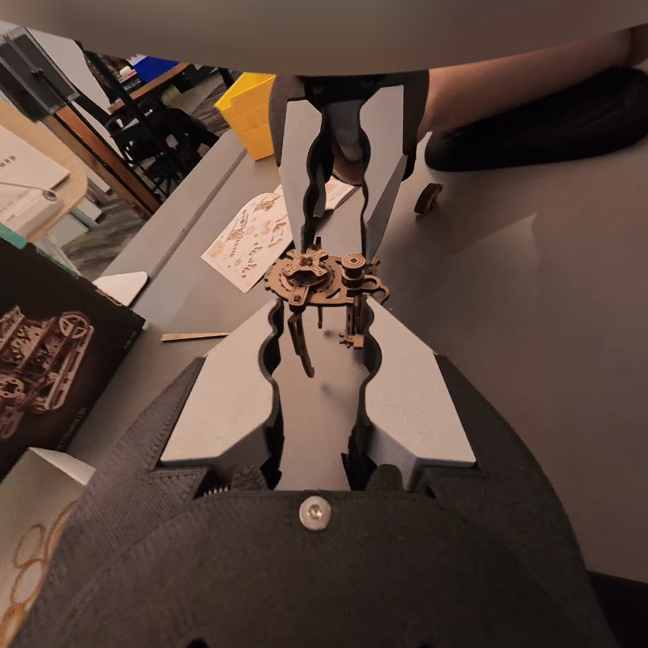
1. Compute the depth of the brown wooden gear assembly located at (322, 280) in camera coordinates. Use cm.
It's about 15.4 cm away.
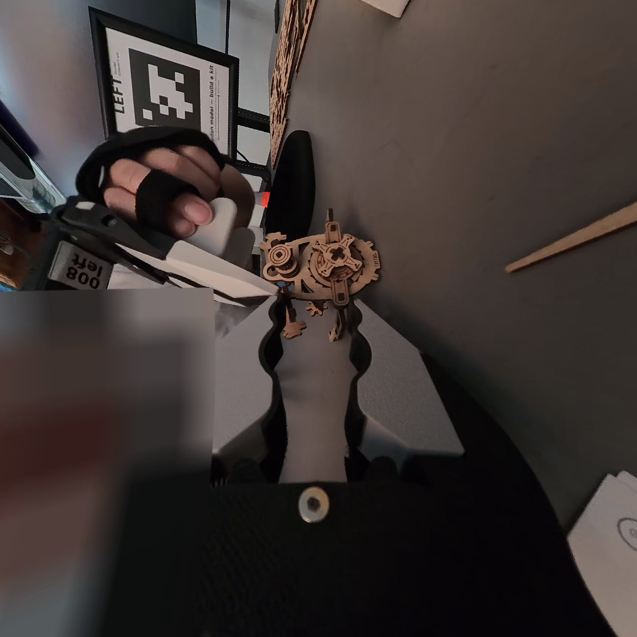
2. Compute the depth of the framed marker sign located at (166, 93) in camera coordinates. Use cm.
It's about 66.8 cm away.
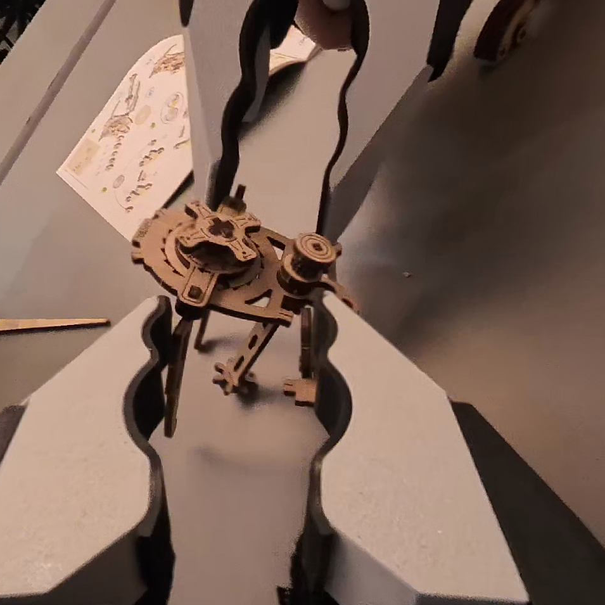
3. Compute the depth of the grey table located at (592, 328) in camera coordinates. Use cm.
It's about 17.2 cm away.
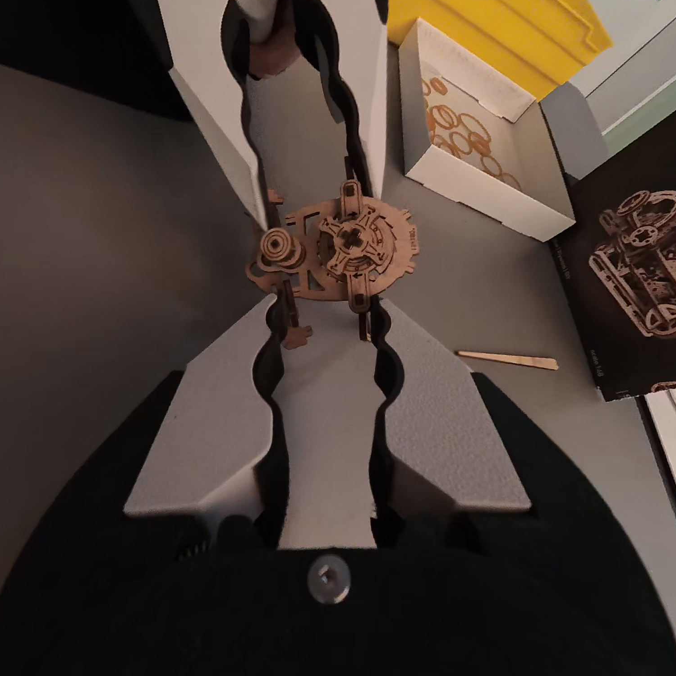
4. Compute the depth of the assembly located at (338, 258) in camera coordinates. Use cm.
It's about 13.9 cm away.
